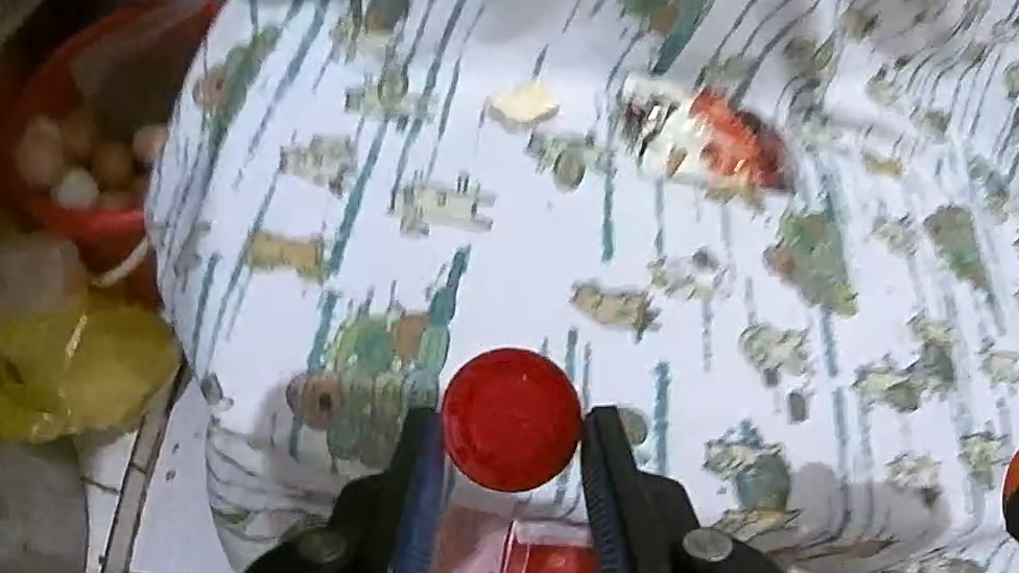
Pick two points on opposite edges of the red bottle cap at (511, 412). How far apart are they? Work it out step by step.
Actual size ≈ 3.2 cm
Edges: (511, 348), (511, 493)
Apparent size = 493 − 348 = 145 px
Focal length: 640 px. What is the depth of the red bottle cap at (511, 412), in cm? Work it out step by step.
Distance = focal length × actual size / apparent size = 640 × 3.2 / 145 = 14.1 cm
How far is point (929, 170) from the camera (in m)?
0.42
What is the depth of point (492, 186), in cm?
32.9
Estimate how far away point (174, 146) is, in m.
0.34
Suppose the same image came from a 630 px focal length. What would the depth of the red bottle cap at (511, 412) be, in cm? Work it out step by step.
Distance = focal length × actual size / apparent size = 630 × 3.2 / 145 = 13.9 cm
